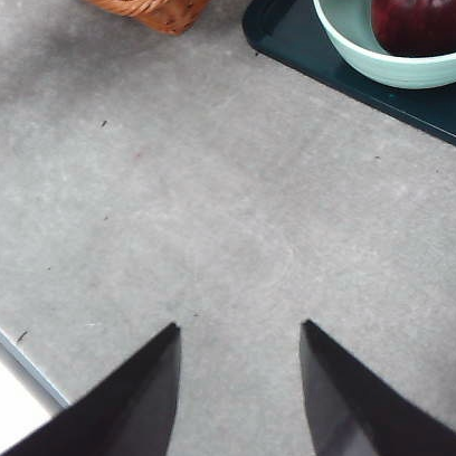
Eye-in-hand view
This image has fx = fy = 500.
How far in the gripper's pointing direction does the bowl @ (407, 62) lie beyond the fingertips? 0.167 metres
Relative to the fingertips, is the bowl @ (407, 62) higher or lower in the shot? higher
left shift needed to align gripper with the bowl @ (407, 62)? no
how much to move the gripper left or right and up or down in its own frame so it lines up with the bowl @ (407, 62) right 0.087 metres; up 0.053 metres
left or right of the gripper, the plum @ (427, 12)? right
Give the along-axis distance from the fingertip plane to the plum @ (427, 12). 0.187 metres
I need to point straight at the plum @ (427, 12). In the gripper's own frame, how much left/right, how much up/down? right 0.101 metres; up 0.076 metres
